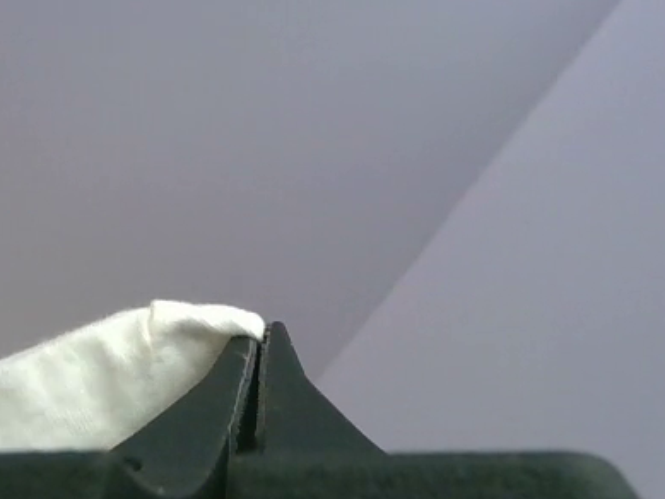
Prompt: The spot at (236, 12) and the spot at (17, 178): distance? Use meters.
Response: 0.297

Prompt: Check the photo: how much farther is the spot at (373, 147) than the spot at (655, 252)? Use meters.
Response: 0.217

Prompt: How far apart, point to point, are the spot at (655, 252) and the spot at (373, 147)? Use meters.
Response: 0.312

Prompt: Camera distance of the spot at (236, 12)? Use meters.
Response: 0.649

